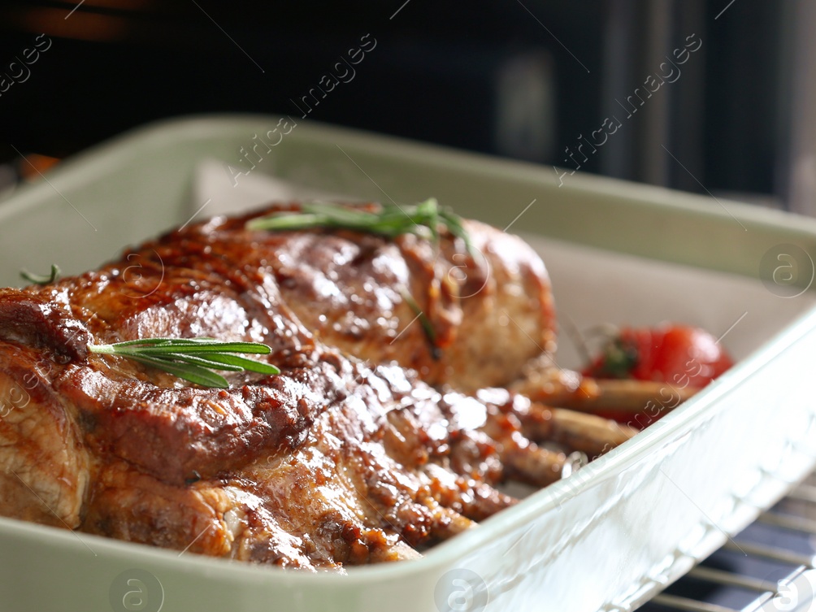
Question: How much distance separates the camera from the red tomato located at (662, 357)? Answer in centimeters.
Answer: Approximately 76.4 cm

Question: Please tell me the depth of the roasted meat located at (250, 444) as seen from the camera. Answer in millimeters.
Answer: Approximately 606 mm

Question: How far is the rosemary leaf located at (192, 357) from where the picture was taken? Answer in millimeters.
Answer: Approximately 611 mm

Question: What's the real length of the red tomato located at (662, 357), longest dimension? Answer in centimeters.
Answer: Approximately 4.4 cm

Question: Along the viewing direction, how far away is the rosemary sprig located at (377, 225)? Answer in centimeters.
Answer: Approximately 72.0 cm

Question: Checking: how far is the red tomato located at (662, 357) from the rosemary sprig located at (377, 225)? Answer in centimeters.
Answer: Approximately 11.0 cm

